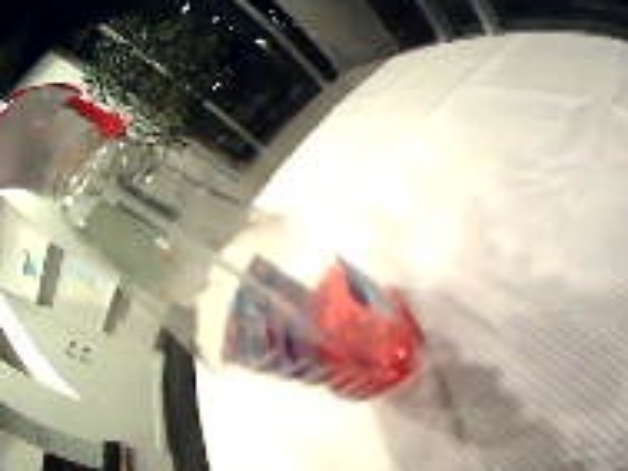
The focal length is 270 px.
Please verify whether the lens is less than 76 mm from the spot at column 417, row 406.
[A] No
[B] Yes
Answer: A
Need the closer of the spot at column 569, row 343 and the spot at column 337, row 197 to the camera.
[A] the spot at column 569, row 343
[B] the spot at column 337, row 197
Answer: A
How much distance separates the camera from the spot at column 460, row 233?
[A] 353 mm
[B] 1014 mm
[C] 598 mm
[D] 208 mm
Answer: D
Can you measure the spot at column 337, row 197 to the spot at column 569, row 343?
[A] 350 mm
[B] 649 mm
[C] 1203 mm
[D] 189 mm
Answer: A
